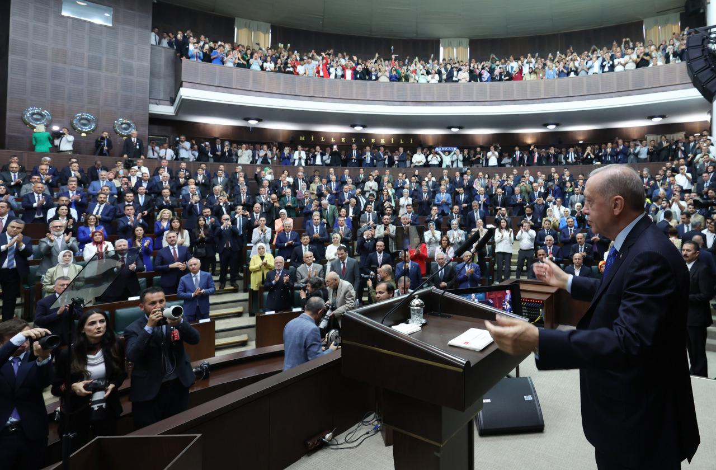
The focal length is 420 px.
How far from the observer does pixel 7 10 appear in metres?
10.4

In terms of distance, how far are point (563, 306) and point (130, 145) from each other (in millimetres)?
10043

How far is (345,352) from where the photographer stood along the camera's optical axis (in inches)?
62.9

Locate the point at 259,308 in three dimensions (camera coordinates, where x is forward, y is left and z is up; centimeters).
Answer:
(531, 125, -92)

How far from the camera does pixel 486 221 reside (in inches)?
347

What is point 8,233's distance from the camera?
4777mm

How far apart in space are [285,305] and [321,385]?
2.41 meters

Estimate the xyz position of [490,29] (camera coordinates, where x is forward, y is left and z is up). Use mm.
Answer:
(14695, -4637, 7156)

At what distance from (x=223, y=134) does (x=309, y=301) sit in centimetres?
1213

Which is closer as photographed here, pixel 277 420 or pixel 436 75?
pixel 277 420

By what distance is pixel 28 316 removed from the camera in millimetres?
4812

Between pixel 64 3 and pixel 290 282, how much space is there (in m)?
10.9

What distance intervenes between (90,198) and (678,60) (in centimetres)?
1443

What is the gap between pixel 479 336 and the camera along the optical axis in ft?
4.83

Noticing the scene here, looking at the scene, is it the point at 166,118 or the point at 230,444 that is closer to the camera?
the point at 230,444

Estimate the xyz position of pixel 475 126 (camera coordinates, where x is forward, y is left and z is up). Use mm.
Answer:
(14469, -4028, 3720)

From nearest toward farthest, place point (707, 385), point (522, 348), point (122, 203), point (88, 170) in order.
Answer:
point (522, 348)
point (707, 385)
point (122, 203)
point (88, 170)

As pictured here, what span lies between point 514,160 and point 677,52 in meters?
4.87

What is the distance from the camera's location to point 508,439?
2752mm

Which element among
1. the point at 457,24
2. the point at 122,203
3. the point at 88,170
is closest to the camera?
the point at 122,203

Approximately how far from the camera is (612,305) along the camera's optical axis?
115cm

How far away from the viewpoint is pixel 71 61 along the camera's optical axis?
10859 millimetres

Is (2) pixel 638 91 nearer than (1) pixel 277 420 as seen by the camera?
No
